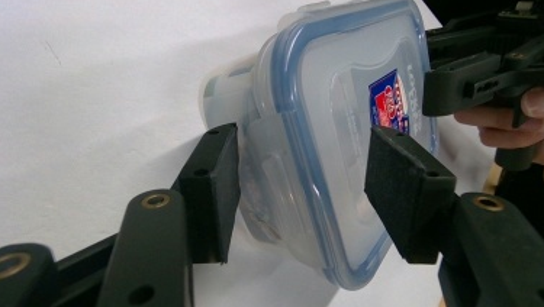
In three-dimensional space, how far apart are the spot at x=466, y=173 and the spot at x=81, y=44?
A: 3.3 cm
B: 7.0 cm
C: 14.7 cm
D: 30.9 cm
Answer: D
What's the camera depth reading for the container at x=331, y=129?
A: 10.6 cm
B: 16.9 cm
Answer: A
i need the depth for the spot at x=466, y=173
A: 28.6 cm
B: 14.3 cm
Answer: A
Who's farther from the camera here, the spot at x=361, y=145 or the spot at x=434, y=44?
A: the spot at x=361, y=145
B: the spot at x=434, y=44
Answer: B
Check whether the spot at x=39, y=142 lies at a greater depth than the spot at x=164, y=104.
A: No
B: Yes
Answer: A
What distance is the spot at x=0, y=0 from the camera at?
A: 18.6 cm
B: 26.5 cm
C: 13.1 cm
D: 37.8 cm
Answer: C
